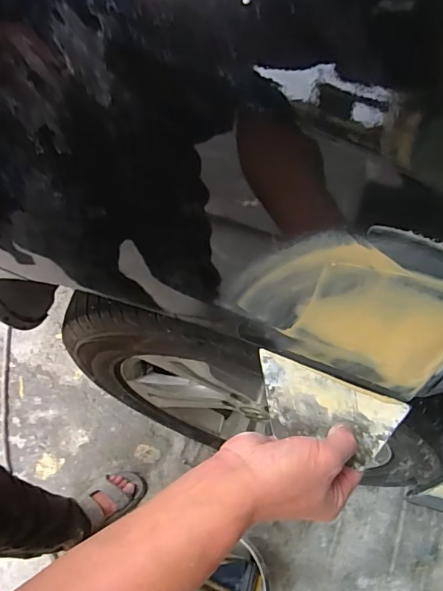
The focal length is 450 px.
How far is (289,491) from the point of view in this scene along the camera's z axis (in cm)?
27.5

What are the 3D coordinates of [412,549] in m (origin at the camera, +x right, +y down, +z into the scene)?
(0.465, 0.616, 0.962)

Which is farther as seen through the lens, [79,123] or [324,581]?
[324,581]

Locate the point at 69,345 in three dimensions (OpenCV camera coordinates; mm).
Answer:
(-242, 91, 763)

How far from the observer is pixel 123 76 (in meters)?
0.253

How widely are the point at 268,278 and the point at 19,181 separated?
18.0cm

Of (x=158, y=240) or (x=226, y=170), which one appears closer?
(x=158, y=240)

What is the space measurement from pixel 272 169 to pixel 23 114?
185 millimetres

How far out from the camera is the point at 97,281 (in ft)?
1.359

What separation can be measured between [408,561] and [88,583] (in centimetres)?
99.7

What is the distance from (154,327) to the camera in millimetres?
574

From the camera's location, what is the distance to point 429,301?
0.276 meters

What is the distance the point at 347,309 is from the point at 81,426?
106.1 cm

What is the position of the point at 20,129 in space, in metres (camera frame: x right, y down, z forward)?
(-0.115, -0.091, 0.305)

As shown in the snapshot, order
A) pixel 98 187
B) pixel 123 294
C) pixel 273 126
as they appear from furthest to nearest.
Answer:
pixel 123 294, pixel 273 126, pixel 98 187

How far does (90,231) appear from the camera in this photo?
13.89 inches

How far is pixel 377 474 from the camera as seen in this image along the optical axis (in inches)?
31.32

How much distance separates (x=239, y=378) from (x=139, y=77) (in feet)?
1.721

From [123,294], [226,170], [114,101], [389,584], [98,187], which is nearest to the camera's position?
[114,101]

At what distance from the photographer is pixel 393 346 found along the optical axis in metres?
0.327

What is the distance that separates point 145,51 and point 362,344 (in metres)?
0.227

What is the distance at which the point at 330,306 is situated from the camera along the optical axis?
318 millimetres
